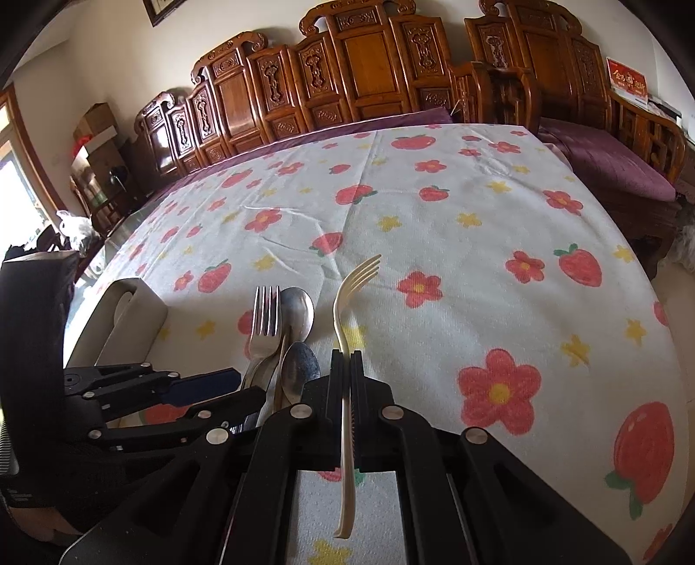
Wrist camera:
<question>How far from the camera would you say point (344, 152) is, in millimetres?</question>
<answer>436 mm</answer>
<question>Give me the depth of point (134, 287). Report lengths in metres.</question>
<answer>0.268 m</answer>
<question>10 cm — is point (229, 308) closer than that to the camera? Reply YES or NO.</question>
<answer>NO</answer>
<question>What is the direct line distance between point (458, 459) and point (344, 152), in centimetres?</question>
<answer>48.2 cm</answer>
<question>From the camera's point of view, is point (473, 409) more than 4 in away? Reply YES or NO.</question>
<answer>YES</answer>
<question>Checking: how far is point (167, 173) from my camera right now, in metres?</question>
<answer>1.400 m</answer>
